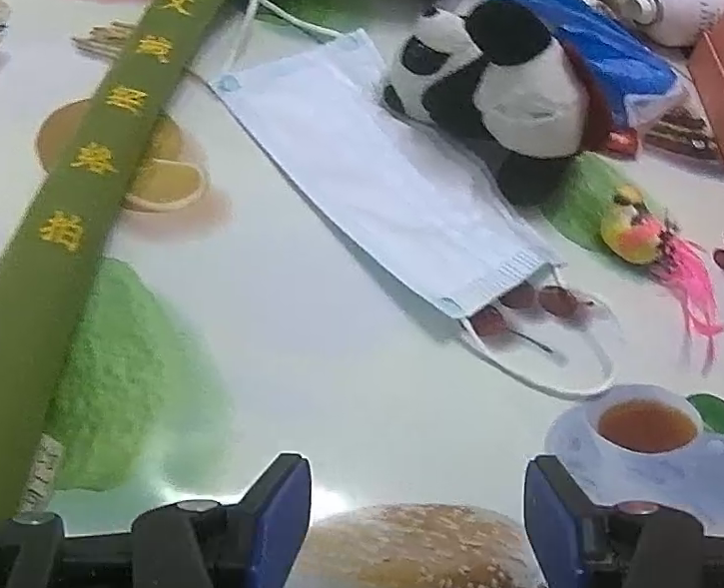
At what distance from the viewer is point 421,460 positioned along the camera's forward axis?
0.263m

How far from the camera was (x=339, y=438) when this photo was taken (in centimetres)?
26.0

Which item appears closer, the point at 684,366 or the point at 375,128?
the point at 684,366

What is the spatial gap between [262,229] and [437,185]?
3.62 inches

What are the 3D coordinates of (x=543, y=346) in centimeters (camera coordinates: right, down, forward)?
(7.7, 2.2, 31.1)

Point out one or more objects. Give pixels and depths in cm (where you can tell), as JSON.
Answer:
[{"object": "light blue face mask", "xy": [391, 182], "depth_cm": 34.7}, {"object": "food-print table", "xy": [381, 389], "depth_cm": 27.7}, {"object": "small yellow-and-pink feathered toy", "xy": [659, 251], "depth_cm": 35.3}, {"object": "blue plastic bag", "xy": [580, 29]}, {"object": "small panda plush", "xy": [500, 82], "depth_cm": 33.1}, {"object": "long green plush stick", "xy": [92, 211], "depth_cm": 26.2}]

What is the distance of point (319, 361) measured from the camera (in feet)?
0.909

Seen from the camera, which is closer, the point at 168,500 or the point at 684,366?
the point at 168,500

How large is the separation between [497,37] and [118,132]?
17.1cm

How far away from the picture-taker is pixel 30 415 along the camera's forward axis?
214 mm

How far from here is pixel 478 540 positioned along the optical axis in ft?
0.816

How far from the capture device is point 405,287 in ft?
1.020

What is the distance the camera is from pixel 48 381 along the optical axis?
0.739ft

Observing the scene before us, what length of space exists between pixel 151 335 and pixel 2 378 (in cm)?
6.3

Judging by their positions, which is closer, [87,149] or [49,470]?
[49,470]

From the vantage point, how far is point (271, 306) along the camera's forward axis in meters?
0.287

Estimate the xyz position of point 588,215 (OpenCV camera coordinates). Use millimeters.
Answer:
(119, -42, 380)

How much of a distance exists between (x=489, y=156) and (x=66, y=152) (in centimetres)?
20.9
